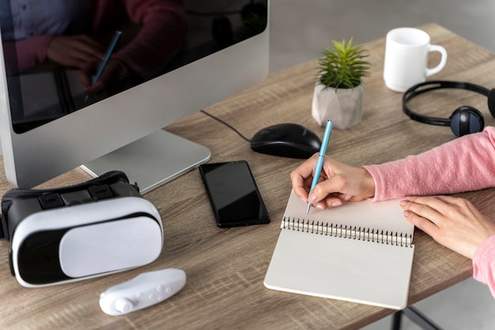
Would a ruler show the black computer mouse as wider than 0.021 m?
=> Yes.
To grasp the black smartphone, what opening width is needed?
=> 0.07 m.
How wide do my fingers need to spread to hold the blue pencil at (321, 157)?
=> 0.01 m.
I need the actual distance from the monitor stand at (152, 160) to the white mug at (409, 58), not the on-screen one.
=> 0.49 m.
